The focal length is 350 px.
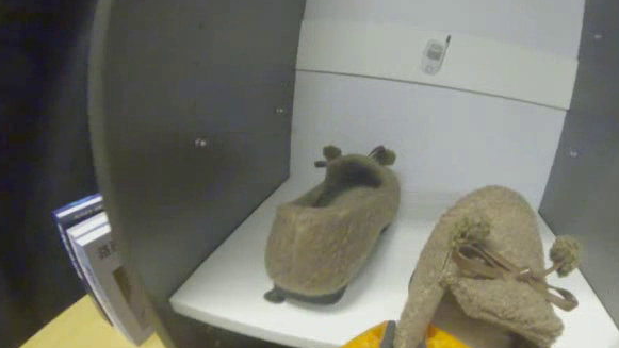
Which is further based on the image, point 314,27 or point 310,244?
point 314,27

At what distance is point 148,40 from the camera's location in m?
0.182

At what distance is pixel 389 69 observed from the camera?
39.8 cm

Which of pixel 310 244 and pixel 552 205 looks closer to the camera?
pixel 310 244

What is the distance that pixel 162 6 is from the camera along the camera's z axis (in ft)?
0.592

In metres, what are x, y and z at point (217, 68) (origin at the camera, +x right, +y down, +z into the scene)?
(-0.078, -0.095, 0.265)

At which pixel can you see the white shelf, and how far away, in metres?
(231, 293), 0.233 metres

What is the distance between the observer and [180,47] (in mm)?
213

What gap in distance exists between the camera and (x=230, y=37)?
270mm

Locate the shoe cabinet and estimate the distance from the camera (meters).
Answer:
(198, 110), 0.254 meters

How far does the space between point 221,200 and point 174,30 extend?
0.169 metres

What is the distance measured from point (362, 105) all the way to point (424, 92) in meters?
0.079

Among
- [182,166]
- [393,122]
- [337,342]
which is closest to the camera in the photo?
[337,342]

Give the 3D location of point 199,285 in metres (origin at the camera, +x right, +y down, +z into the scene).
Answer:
(-0.087, 0.091, 0.241)

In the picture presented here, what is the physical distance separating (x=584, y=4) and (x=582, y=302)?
398mm

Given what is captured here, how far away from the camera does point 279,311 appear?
21.5 centimetres

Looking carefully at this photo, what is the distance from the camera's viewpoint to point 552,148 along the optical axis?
0.357 meters

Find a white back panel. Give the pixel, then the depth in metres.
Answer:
[454,3], 0.345 metres

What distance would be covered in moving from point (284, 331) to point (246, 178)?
19.5 cm

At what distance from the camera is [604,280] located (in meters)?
0.203
